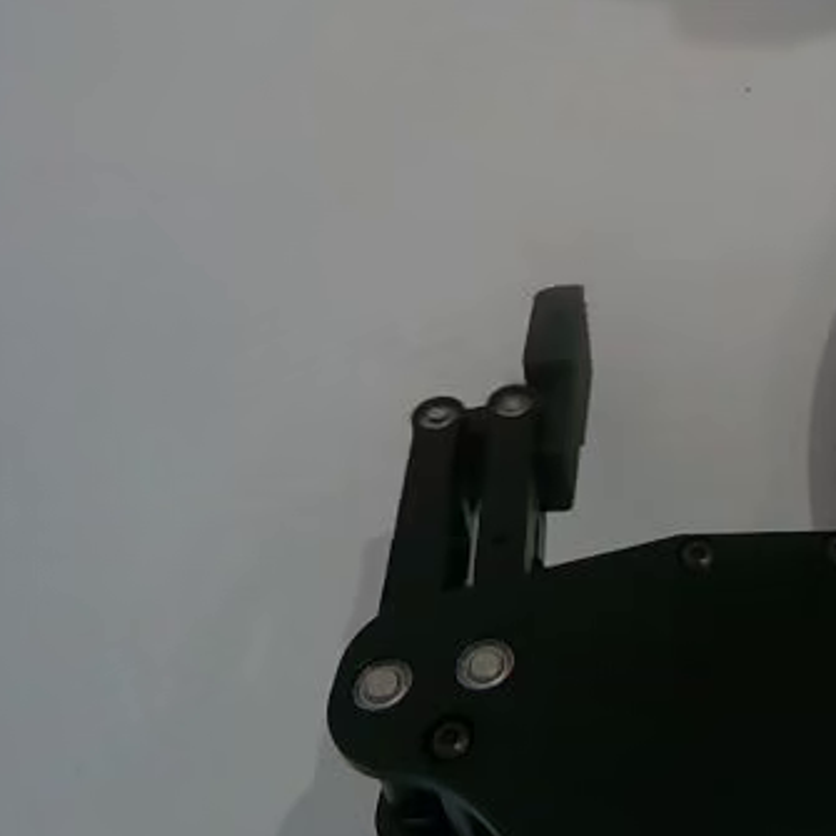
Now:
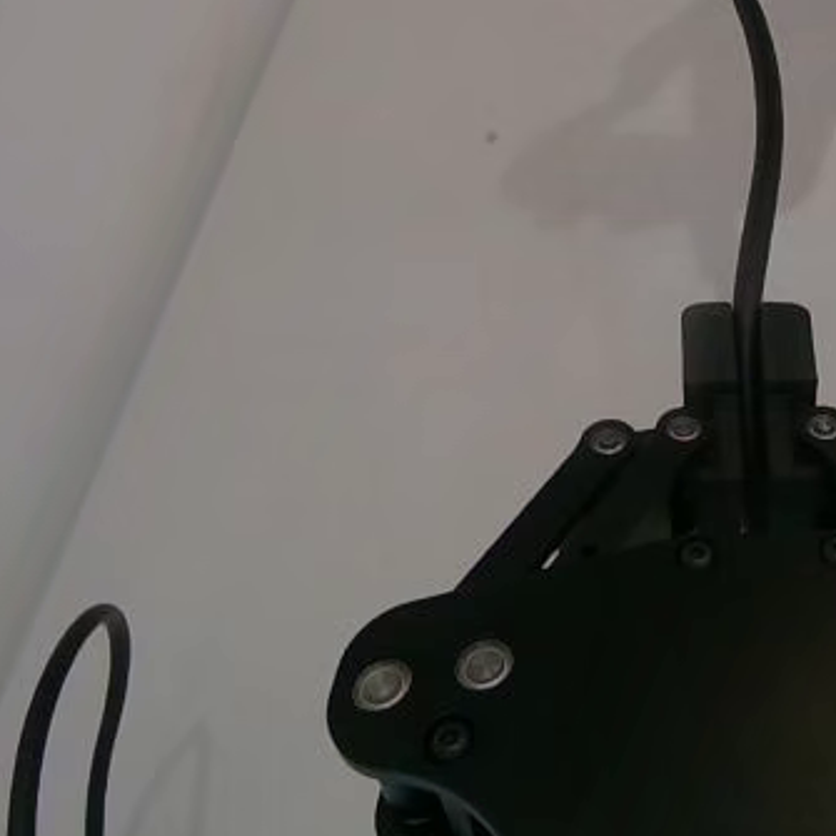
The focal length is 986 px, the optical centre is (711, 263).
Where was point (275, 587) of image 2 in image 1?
out of view
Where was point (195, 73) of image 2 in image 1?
out of view
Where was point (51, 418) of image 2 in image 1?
out of view
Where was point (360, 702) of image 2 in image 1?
on the gripper
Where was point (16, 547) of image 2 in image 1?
out of view
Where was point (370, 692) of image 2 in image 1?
on the gripper
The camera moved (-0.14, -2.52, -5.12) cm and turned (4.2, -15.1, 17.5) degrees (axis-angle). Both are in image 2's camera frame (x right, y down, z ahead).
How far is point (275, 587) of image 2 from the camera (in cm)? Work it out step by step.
In image 1: out of view, so can't triangulate
Depth by eye: about 34.1 cm
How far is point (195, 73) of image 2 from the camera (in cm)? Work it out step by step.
In image 1: out of view, so can't triangulate
Depth by eye: about 47.3 cm
